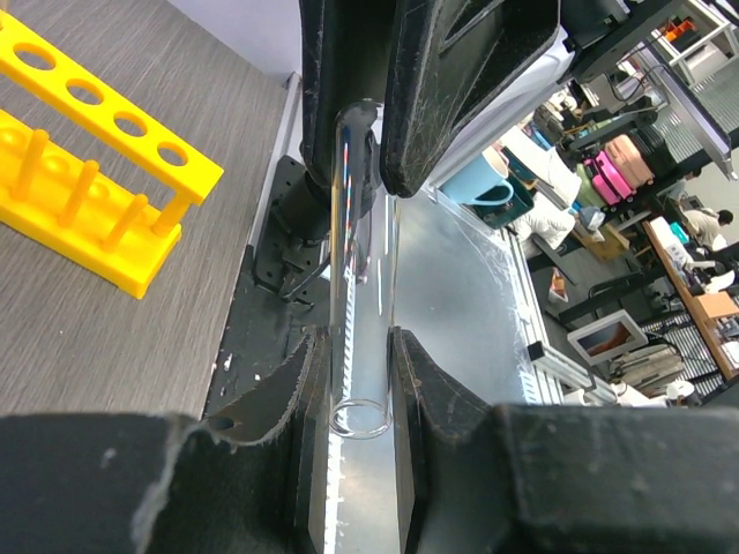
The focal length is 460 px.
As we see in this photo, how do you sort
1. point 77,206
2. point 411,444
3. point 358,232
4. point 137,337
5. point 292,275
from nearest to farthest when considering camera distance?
1. point 411,444
2. point 358,232
3. point 77,206
4. point 137,337
5. point 292,275

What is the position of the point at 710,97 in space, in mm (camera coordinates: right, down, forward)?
(2632, -1408, 3470)

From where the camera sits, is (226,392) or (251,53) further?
(251,53)

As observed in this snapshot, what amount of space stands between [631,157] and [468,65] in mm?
4672

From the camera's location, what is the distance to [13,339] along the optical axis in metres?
0.278

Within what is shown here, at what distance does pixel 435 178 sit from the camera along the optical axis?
82.0 centimetres

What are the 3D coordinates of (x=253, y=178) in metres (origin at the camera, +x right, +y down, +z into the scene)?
(-0.132, -0.114, 0.509)

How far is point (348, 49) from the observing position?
124 mm

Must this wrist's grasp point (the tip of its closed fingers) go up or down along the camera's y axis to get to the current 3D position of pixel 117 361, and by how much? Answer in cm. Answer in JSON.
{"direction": "down", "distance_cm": 3.9}

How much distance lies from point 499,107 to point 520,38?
0.636 m

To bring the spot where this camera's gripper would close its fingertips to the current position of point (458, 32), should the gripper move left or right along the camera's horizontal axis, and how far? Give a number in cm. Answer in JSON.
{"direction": "right", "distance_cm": 2.6}

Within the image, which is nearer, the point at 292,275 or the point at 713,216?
the point at 292,275

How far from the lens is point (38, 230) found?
0.310m

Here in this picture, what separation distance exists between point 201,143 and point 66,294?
0.230 meters

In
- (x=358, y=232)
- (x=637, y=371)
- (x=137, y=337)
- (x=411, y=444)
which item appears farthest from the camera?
(x=637, y=371)

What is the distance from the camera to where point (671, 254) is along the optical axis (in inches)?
121.42

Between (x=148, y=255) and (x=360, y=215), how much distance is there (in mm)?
274

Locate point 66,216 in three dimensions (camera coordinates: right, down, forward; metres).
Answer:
(-0.212, -0.044, 0.313)

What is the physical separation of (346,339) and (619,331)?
3.791 m

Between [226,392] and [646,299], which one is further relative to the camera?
[646,299]

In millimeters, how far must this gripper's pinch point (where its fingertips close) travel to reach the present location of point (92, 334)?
250

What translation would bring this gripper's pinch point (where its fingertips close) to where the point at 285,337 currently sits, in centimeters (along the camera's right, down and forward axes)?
(-7.6, 3.6, 27.7)

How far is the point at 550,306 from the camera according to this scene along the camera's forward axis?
3519 millimetres

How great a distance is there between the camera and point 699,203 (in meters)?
3.860

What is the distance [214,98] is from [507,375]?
1.795ft

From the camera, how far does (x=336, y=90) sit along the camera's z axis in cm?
12.4

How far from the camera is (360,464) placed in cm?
41.0
